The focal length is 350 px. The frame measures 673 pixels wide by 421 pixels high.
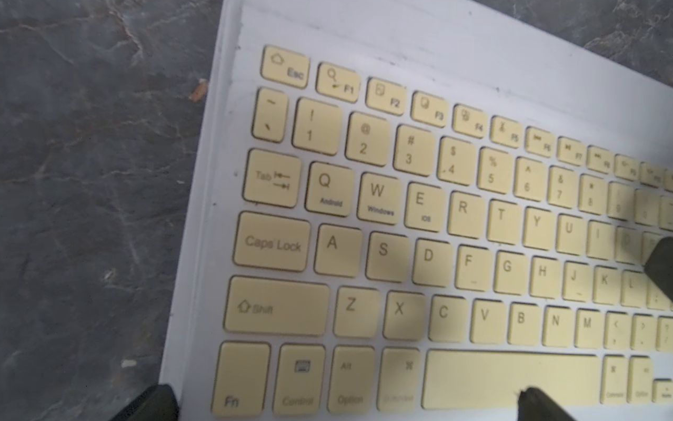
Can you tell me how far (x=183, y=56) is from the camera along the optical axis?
0.13 meters

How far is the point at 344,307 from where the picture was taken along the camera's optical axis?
103 millimetres

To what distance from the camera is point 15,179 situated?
112 mm

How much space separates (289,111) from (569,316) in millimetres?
121

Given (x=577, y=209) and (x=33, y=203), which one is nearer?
(x=33, y=203)

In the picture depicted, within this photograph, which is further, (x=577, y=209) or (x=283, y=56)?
(x=577, y=209)

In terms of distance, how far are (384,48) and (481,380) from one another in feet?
0.35

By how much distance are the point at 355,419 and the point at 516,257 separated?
7.4cm

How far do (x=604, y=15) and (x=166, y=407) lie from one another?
0.28 meters

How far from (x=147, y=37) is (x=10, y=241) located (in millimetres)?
75

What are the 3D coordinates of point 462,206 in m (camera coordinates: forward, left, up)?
(0.119, -0.043, 0.001)

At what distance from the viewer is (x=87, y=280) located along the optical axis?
118mm

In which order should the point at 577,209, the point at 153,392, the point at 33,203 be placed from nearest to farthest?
the point at 153,392, the point at 33,203, the point at 577,209

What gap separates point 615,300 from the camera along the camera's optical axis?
0.14m

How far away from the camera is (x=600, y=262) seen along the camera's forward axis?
137 mm

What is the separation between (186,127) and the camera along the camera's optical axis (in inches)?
5.08

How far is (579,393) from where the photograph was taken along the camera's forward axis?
129mm

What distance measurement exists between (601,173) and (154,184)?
17.1cm

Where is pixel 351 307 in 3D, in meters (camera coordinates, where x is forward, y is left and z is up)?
(0.104, -0.004, -0.027)

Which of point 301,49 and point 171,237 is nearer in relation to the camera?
point 301,49

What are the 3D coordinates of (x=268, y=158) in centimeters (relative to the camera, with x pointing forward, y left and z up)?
(10.1, 1.9, 1.4)

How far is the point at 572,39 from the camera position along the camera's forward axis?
19.7 centimetres

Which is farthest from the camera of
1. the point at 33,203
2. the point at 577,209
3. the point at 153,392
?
the point at 577,209
